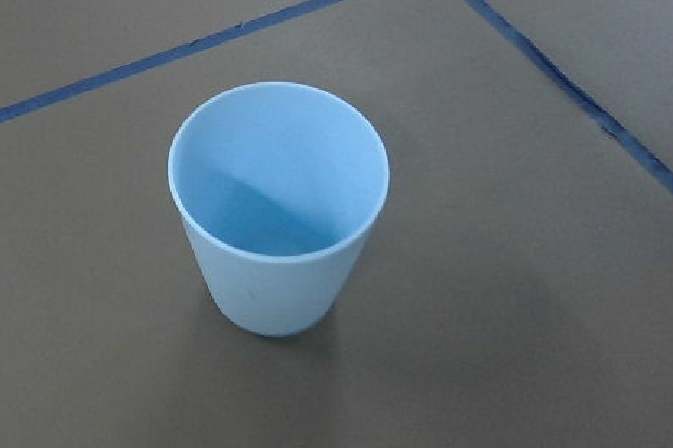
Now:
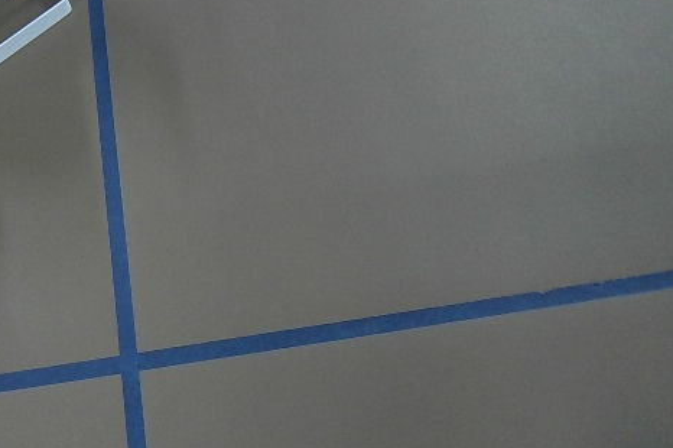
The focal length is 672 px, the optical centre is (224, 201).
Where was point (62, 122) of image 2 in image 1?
out of view
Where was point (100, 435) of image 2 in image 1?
out of view
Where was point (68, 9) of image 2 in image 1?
out of view
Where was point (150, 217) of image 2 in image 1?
out of view
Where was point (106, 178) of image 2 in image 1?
out of view
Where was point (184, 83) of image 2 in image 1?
out of view
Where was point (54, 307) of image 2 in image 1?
out of view
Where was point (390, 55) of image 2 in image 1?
out of view
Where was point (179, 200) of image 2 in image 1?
out of view
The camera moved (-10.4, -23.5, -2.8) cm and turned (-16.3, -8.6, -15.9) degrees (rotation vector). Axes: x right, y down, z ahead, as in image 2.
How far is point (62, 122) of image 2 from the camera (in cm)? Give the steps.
In image 1: out of view, so can't triangulate
Depth ~ 42.8 cm
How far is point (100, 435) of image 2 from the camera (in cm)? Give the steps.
In image 1: out of view, so can't triangulate
Depth ~ 36.7 cm
